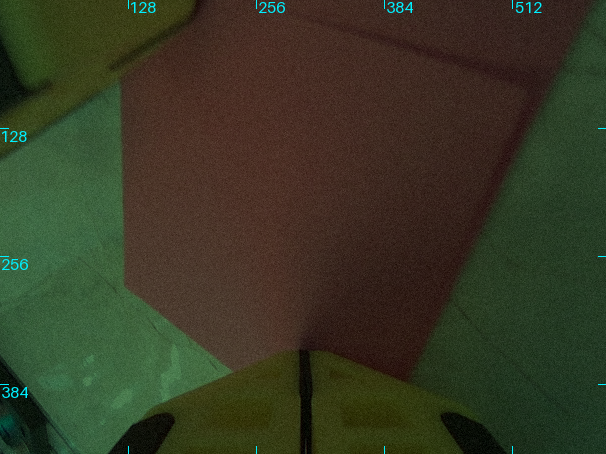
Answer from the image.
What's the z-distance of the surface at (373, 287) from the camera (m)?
~0.077 metres.
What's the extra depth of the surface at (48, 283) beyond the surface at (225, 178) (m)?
~0.085 metres.
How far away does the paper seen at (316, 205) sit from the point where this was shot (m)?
~0.078 metres.
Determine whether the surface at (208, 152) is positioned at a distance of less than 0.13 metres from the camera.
Yes.
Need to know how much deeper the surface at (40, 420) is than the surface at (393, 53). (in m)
~0.192 metres.
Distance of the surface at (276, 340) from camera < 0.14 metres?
Yes.
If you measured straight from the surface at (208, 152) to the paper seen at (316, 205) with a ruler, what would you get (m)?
~0.031 metres.
